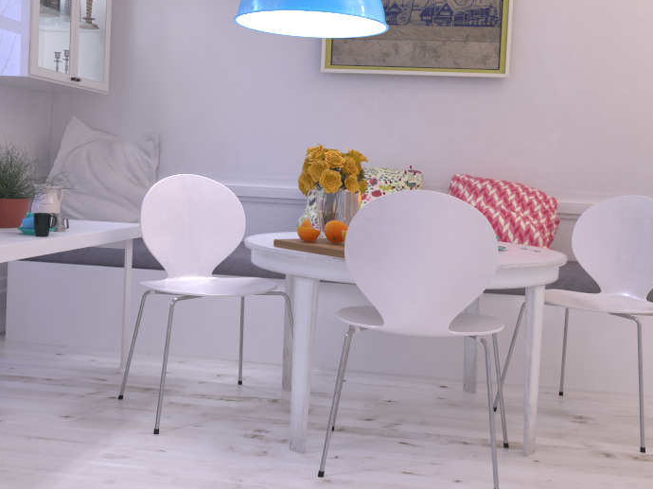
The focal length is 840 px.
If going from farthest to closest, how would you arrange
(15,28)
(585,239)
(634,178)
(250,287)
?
1. (634,178)
2. (15,28)
3. (585,239)
4. (250,287)

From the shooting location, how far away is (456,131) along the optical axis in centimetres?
433

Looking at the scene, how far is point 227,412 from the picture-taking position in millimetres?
3044

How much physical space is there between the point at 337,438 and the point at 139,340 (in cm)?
145

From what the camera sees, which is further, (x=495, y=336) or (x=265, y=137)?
(x=265, y=137)

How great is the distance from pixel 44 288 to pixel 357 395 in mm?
1637

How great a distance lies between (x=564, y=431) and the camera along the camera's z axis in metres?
2.99

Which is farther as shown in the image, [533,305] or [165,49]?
[165,49]

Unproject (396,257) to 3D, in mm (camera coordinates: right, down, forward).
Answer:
(195, 37, 2351)

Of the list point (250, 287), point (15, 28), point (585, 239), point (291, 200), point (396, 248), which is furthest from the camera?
point (291, 200)

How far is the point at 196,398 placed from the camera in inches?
126

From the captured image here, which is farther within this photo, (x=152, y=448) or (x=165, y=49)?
(x=165, y=49)

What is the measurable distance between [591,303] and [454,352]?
28.0 inches

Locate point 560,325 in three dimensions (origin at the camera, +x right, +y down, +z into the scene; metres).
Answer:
(1.00, 0.35, 3.59)

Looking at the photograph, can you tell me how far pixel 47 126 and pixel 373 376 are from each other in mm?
2378

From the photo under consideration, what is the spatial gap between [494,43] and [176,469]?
2.73 metres

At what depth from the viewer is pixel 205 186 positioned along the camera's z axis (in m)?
3.29

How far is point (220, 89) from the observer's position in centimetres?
453

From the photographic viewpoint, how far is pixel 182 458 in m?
2.57

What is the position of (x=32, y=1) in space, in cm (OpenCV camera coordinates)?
(-130, -108, 369)

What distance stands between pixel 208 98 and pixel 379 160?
3.27ft

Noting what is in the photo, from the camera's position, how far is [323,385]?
3.48 meters

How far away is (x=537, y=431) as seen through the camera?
298 centimetres
